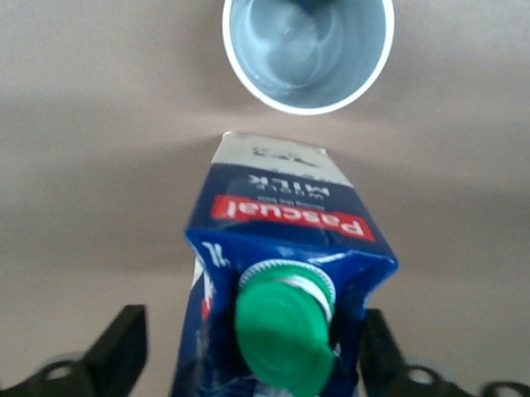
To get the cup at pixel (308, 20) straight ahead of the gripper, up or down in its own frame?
up
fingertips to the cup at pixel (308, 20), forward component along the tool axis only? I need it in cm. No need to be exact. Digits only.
14
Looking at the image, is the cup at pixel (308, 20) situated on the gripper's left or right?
right
